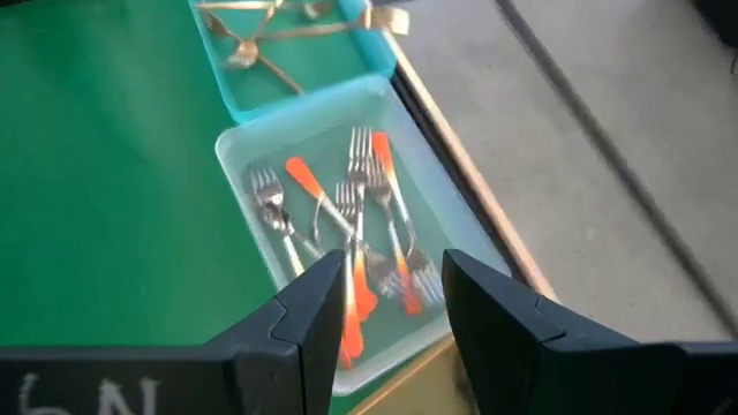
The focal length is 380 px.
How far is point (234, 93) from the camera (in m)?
0.441
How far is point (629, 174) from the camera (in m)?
1.174
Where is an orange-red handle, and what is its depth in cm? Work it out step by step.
Location: (295, 166)
Opposite edges: (289, 158), (320, 196)
Apparent span = sqrt((320 - 289)^2 + (196 - 158)^2) = 49 px
True span: about 5.5 cm
Depth = focal length * true span / apparent span = 380 * 5.5 / 49 = 42.7 cm
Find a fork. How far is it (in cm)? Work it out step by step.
Location: (421, 265)
Opposite edges: (372, 135), (429, 286)
Apparent span = sqrt((429 - 372)^2 + (286 - 135)^2) = 161 px
True span: about 18.1 cm
Depth = focal length * true span / apparent span = 380 * 18.1 / 161 = 42.7 cm
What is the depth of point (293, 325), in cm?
6.3
